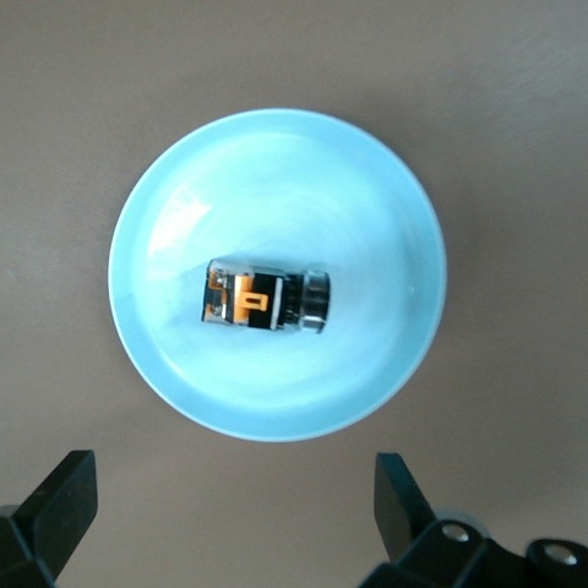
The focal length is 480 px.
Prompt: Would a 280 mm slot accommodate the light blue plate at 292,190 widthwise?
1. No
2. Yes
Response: 2

